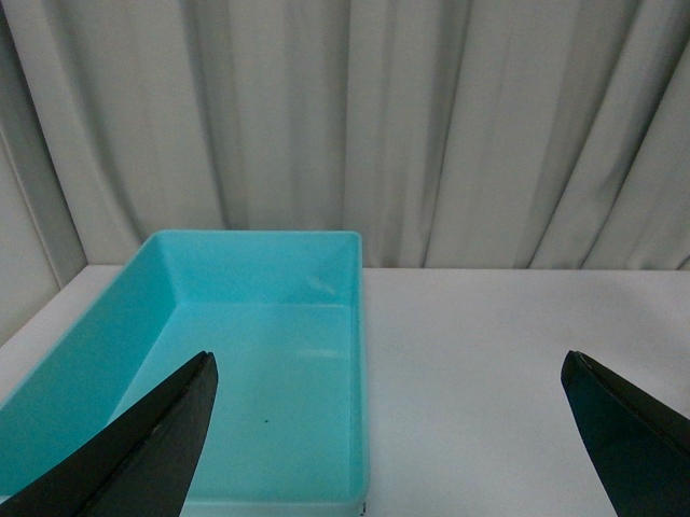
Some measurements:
Let me know the depth of the teal bin at (161, 290).
approximately 0.516 m

Which one's nearer, the spot at (687, 291) or the spot at (317, 443)?
the spot at (317, 443)

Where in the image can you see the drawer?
I can't spot any drawer.

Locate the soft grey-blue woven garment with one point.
I don't see the soft grey-blue woven garment anywhere in the frame.

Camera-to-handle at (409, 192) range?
I can't see the handle here.

